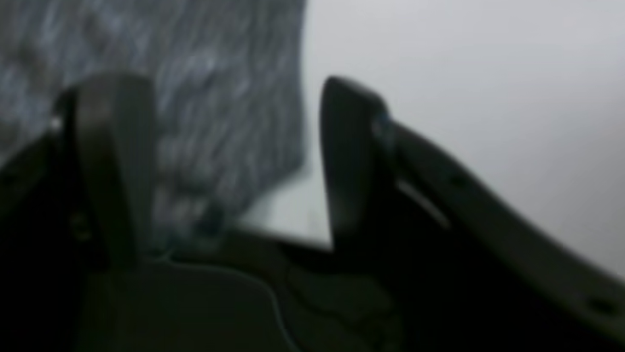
Please tell me the depth of the spot at pixel (x=245, y=347) as seen from the camera. [cm] Return JSON.
Answer:
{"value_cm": 16.0}
Say the depth of the spot at pixel (x=11, y=45). [cm] Return JSON.
Answer:
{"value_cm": 13.9}
Distance of the spot at pixel (x=201, y=124) relative to the spot at pixel (x=320, y=273) in cm? Return JSON.
Answer:
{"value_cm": 6.5}
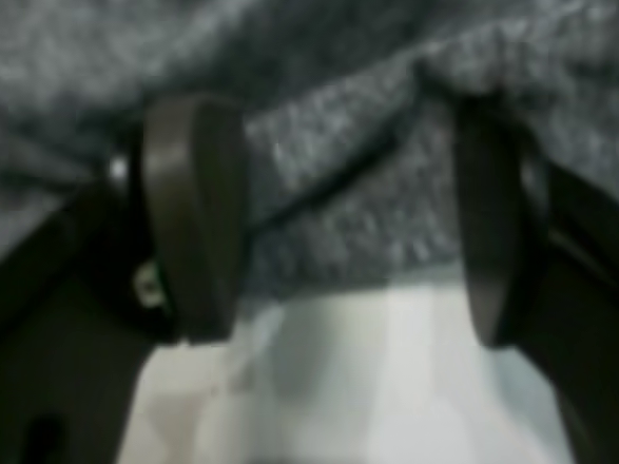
Please tell me the depth of the spot at pixel (x=96, y=56) as seen from the camera. [cm] Return JSON.
Answer:
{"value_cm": 10.9}
Say the depth of the spot at pixel (x=345, y=317). [cm] Return JSON.
Answer:
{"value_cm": 14.2}
Distance of the spot at pixel (x=16, y=367) relative to the spot at pixel (x=163, y=449) in cm? Return JSON.
Answer:
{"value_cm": 9.0}
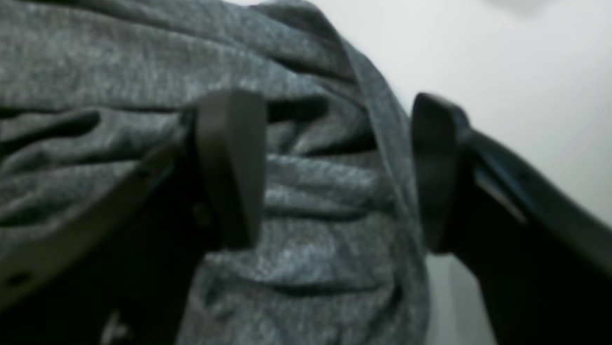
Please tell me the depth of the spot at pixel (x=581, y=4) as seen from the camera. [cm] Return JSON.
Answer:
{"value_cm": 20.5}
Say the depth of the spot at pixel (x=580, y=225). [cm] Return JSON.
Answer:
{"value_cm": 6.0}
Distance of the spot at pixel (x=322, y=214) relative to the spot at pixel (x=135, y=332) in cm? Return JSON.
Answer:
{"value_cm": 11.2}
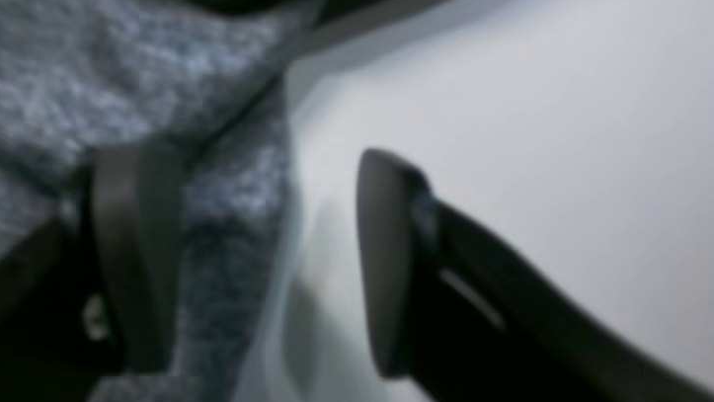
Please tell me the depth of the spot at pixel (x=542, y=165) as seen from the camera. [cm] Return JSON.
Answer:
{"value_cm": 12.3}
Say the depth of the spot at pixel (x=409, y=146). [cm] Return JSON.
Answer:
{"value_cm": 12.2}
Distance of the spot at pixel (x=549, y=21) relative to the spot at pixel (x=706, y=168) in cm? Return JSON.
Answer:
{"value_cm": 4.4}
